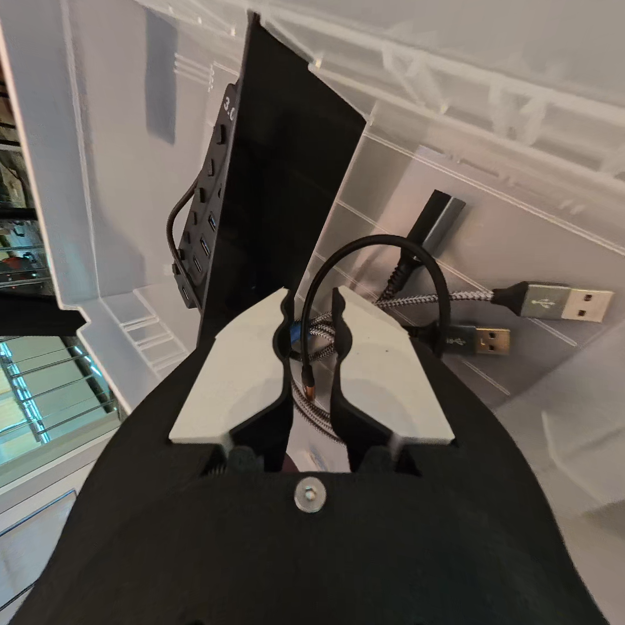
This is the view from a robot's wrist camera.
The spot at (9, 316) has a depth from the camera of 61.5 cm.
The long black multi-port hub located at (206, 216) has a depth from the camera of 17.6 cm.
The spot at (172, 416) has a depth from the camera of 6.7 cm.
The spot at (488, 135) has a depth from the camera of 7.1 cm.
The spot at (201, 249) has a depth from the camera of 19.3 cm.
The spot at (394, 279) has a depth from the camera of 13.2 cm.
